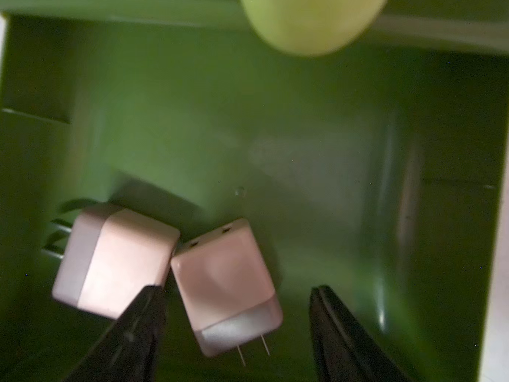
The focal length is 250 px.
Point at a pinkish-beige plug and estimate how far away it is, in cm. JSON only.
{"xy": [224, 276], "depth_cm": 11.2}
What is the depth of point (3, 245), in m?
0.106
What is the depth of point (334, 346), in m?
0.067
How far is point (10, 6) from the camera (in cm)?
6.8
